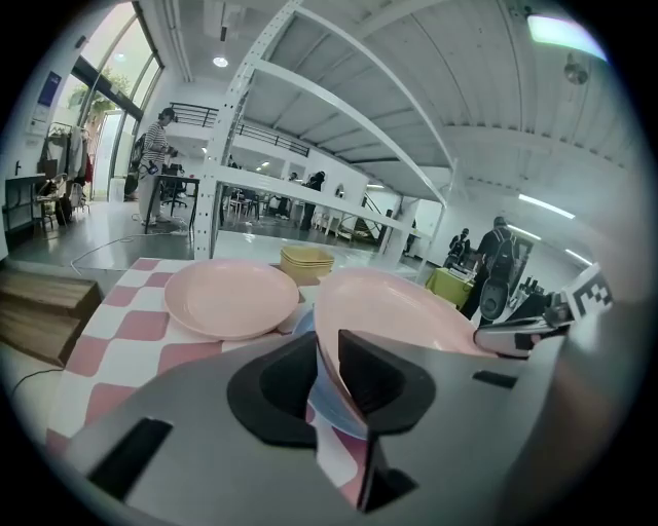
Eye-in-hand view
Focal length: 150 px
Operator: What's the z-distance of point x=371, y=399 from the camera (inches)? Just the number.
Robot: 2.7
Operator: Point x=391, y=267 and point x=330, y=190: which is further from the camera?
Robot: point x=330, y=190
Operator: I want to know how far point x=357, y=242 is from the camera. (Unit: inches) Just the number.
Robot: 173.5
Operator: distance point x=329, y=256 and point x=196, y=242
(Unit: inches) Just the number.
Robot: 18.2
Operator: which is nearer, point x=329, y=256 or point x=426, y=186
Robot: point x=329, y=256
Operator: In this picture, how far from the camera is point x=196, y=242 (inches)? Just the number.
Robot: 17.2
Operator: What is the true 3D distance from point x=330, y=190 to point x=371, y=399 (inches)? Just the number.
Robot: 203.6
